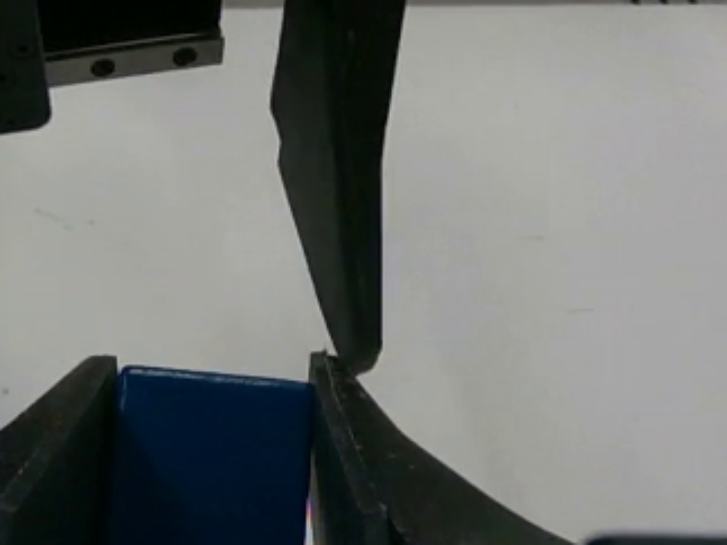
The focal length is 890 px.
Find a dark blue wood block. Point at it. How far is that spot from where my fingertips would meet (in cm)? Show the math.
Where the fingertips would meet: at (210, 375), depth ≈ 14.9 cm
Dark blue wood block: at (208, 512), depth ≈ 12.8 cm
Forward = object depth - fingertip depth = 12.8 - 14.9 = -2.1 cm
Right of the fingertips ≈ 0.0 cm
Down from the fingertips ≈ 1.7 cm
Distance = √(forward² + right² + down²) = √((-2.1)² + 0.0² + 1.7²) = 2.7 cm
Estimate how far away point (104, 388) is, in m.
0.13
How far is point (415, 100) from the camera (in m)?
0.69
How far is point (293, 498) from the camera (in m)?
0.13
